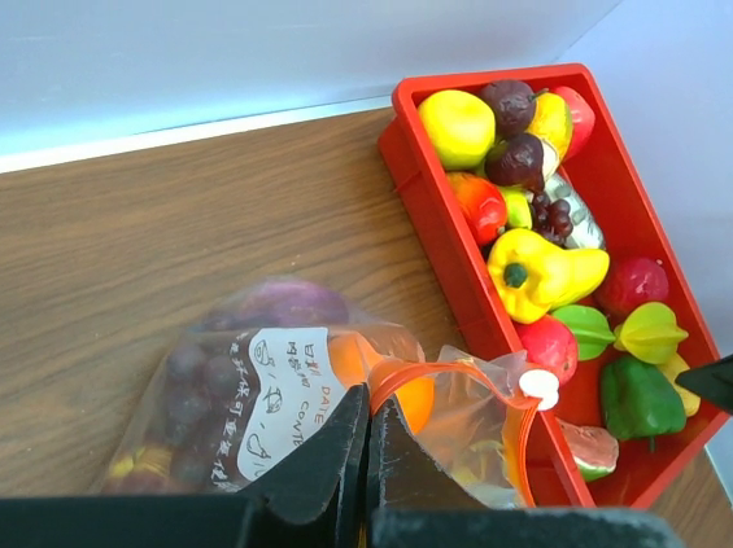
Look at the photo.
Q: What's the actual width across the round yellow fruit at (461,126) (millimeters)? A rough figure will do.
A: 61
Q: How far away from the viewer does the red fruit at (550,343) sit (millimeters)? A rough figure will do.
A: 443
Q: Can you tell me whether the rigid red tray or the round yellow fruit at (461,126) is closer to the camera?
A: round yellow fruit
Q: Now find how far the round yellow fruit at (461,126) is from the rigid red tray at (602,174). Answer in millimeters. A rough figure will do.
A: 245
